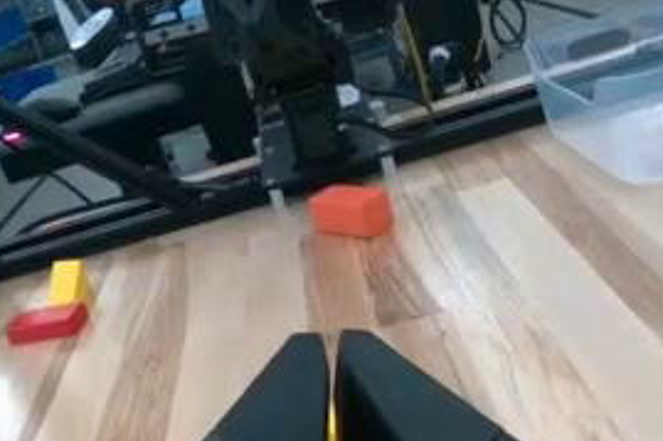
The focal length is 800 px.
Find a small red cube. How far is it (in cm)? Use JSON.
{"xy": [50, 323], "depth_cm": 62.6}
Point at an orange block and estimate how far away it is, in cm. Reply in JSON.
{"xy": [351, 210], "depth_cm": 61.6}
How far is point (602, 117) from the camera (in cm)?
55.6
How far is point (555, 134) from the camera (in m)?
0.69
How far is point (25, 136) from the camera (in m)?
0.76
